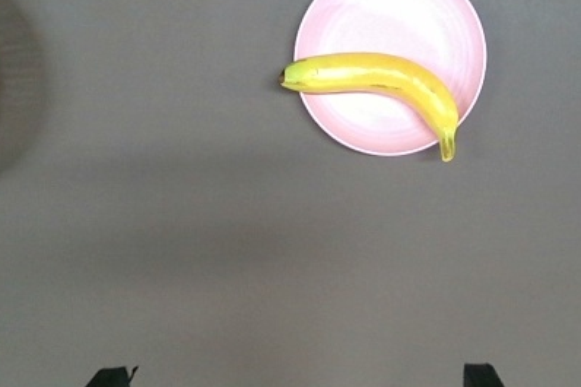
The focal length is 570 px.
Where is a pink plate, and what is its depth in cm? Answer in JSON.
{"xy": [400, 8], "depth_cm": 58.7}
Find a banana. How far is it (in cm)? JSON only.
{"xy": [355, 72], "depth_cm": 56.3}
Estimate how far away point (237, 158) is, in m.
0.62
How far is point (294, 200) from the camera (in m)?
0.63
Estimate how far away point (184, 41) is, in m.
0.60
